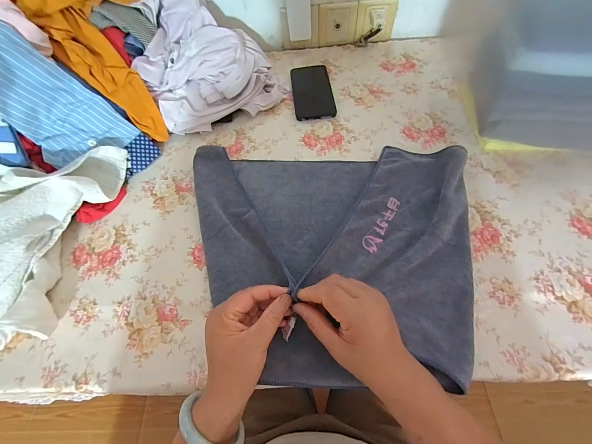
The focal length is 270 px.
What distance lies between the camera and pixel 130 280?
15.07 inches

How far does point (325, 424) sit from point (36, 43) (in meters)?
0.710

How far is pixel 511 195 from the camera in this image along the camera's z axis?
41.0 cm

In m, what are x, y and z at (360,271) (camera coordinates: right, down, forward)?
(0.085, 0.065, 0.348)

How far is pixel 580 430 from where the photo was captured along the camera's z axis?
3.338ft

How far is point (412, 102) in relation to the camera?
0.520 metres

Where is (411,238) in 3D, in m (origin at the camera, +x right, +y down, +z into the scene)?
(0.161, 0.023, 0.373)

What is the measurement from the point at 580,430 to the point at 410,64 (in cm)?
148.2

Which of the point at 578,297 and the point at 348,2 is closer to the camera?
the point at 578,297

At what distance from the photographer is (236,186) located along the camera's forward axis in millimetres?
440

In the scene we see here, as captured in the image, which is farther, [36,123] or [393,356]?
[36,123]

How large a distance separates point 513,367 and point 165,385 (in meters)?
0.402

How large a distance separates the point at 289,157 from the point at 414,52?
0.408m

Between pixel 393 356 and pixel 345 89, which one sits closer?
pixel 393 356

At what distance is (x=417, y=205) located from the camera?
401mm

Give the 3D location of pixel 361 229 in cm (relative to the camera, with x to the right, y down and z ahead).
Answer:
(9.3, 1.0, 37.7)

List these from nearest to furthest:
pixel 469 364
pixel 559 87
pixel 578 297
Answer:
pixel 469 364, pixel 578 297, pixel 559 87

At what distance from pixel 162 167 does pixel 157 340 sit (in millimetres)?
296

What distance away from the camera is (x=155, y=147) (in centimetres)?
49.6

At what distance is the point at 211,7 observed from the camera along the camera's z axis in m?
0.577

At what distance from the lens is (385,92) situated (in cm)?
53.8

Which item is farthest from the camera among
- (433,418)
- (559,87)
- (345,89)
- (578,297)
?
(345,89)

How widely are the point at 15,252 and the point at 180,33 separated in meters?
0.466
